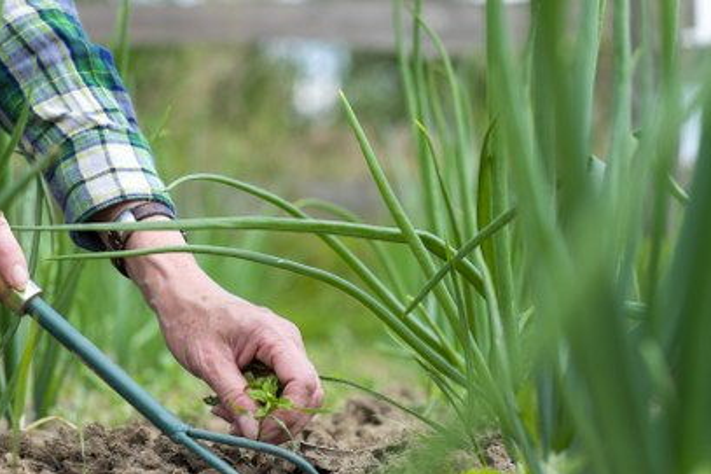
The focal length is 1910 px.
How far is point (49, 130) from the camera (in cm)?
182.0
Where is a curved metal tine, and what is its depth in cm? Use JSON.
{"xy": [269, 452], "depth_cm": 157.5}
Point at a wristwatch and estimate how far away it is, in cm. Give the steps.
Location: (130, 219)
Endpoints: (110, 261), (158, 202)
Apparent span = √((158 - 110)² + (261 - 202)²) = 76 px
Real span ≈ 7.0 cm
Distance from the camera = focal length · real span / apparent span = 1910 · 7.0 / 76 = 175.9 cm
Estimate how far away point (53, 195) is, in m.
1.834
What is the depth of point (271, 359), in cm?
166.6
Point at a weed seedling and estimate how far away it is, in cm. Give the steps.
Location: (266, 396)
Endpoints: (207, 396), (324, 411)
Apparent span = √((324 - 207)² + (411 - 396)²) = 118 px
Real span ≈ 10.1 cm
Distance from the camera = focal length · real span / apparent span = 1910 · 10.1 / 118 = 163.5 cm
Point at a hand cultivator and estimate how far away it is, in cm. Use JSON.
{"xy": [128, 385], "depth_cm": 156.0}
